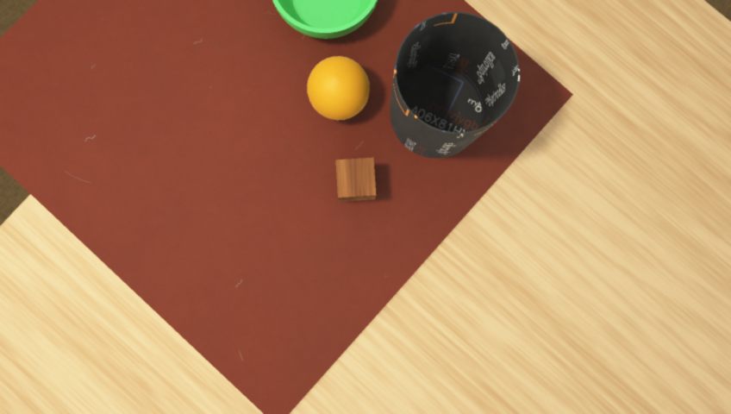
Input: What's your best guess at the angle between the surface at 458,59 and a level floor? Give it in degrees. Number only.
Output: 88
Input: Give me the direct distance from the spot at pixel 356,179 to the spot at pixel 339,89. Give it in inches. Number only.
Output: 3
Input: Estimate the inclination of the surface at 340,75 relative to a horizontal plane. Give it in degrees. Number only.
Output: 9
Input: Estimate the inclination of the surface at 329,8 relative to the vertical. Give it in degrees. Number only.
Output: 90
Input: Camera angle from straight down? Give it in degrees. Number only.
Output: 6
